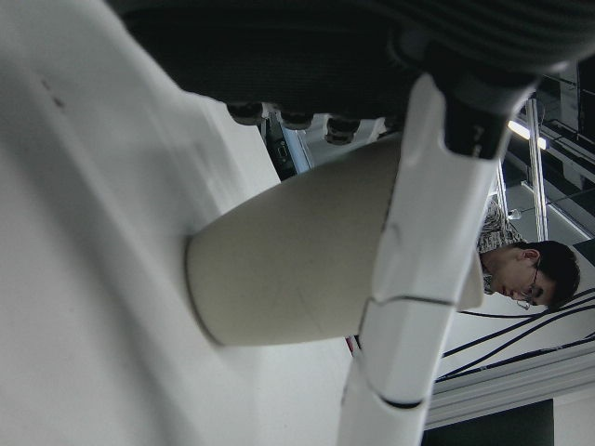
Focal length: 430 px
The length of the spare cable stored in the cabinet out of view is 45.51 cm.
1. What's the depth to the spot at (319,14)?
It's roughly 7.1 cm from the lens.
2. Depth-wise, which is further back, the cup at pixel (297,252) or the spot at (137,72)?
The spot at (137,72) sits farther back.
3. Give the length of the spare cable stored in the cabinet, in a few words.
45.51 cm
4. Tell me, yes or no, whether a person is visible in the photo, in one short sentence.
Yes, a person is visible.
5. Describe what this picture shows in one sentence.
A tilted close-up view shows a pale cup-like object on a white surface beside white and black robotic fingers, with a person wearing glasses in the background.
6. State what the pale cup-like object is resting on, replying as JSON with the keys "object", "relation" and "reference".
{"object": "pale cup-like object", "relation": "on", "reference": "white surface"}
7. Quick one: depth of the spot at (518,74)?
About 6.4 cm from the camera.
